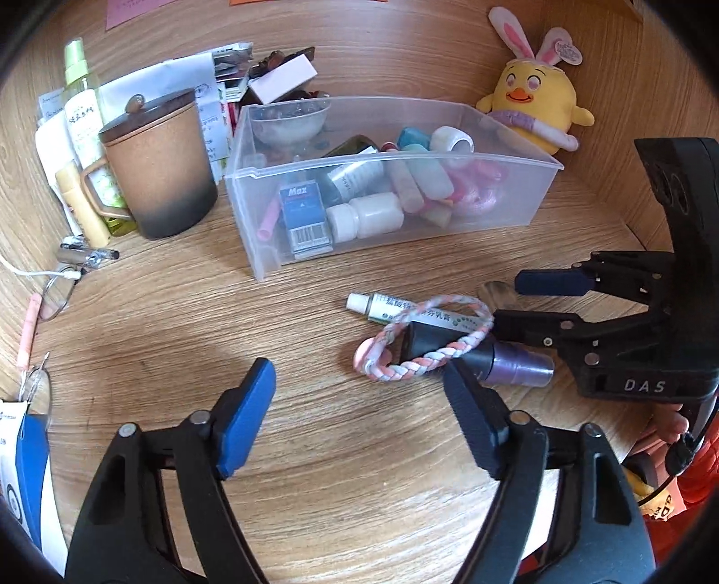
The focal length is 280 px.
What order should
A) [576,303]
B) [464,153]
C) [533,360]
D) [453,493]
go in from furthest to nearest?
[576,303], [464,153], [533,360], [453,493]

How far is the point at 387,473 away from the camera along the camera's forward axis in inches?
4.19

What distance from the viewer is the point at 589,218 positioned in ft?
0.860

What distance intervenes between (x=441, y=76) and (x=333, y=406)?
474mm

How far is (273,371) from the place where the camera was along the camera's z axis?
10.7 cm

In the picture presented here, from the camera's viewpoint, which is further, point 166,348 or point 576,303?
point 576,303

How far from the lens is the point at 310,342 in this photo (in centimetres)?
14.8

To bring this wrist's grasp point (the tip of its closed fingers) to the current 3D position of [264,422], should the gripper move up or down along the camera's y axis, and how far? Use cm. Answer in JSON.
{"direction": "down", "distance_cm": 3.0}

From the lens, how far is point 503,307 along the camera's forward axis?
6.10 inches

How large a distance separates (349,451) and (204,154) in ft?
0.786

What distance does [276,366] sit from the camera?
0.453 ft

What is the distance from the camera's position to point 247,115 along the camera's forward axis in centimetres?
19.8

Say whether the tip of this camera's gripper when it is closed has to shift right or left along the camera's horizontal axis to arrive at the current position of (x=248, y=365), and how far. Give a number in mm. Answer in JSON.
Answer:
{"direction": "left", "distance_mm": 59}

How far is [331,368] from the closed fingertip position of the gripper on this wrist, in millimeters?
18

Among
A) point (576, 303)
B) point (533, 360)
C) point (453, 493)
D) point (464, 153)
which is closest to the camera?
point (453, 493)

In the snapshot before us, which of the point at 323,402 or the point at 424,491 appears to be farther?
the point at 323,402

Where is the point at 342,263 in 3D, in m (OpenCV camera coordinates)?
(-0.011, -0.018, 0.186)

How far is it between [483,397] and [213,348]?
0.457 feet

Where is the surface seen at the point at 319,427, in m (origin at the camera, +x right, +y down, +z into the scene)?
(-0.019, 0.066, 0.120)

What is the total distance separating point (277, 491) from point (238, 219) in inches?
5.39

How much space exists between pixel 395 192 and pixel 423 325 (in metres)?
0.081

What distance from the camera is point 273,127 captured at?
23.7 centimetres

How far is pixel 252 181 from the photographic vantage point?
12.0cm

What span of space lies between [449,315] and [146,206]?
0.763 ft

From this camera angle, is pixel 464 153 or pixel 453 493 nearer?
pixel 453 493

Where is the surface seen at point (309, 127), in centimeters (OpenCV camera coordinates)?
(-5.1, -17.0, 24.8)

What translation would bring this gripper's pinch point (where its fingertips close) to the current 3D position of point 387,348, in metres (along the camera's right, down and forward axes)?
(0.015, -0.005, 0.010)
